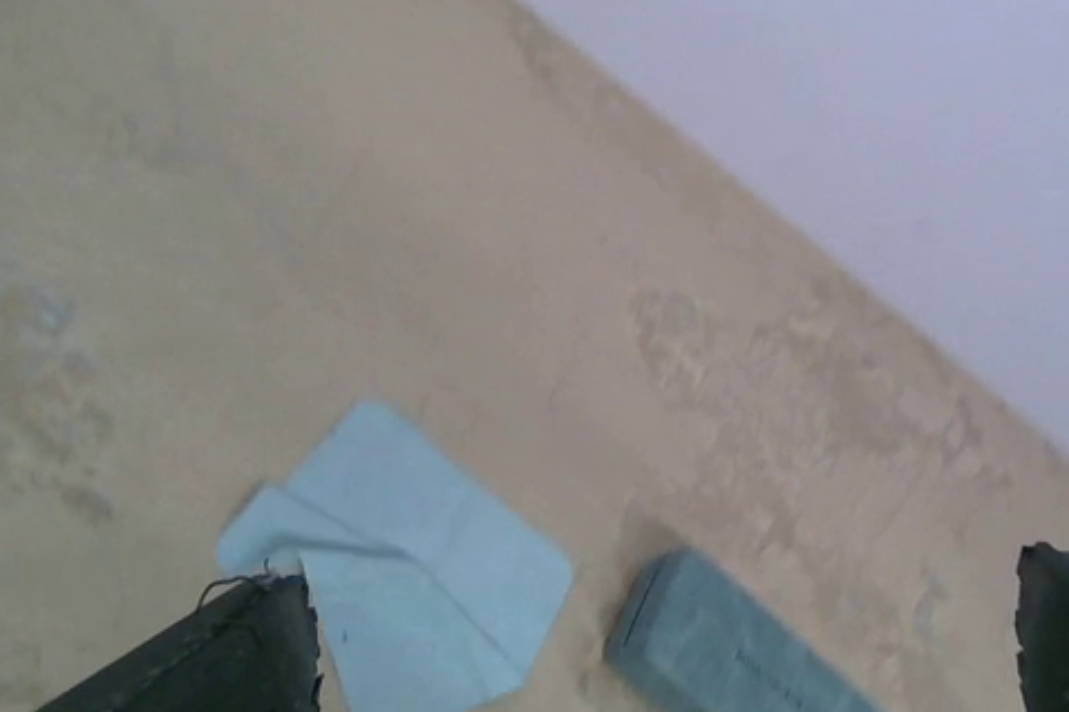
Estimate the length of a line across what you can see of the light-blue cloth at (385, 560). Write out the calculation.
Real size ≈ 12.9 cm
Endpoints: (302, 466), (502, 692)
Size in pixels = sqrt((502 - 302)^2 + (692 - 466)^2) = 302 px
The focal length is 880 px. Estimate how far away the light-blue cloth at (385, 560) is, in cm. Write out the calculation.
Depth = focal length * real size / size in pixels = 880 * 12.9 / 302 = 37.6 cm
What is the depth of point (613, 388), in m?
0.50
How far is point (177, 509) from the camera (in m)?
0.33
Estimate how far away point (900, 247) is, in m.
0.69
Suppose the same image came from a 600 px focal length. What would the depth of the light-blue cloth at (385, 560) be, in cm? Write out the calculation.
Depth = focal length * real size / size in pixels = 600 * 12.9 / 302 = 25.6 cm
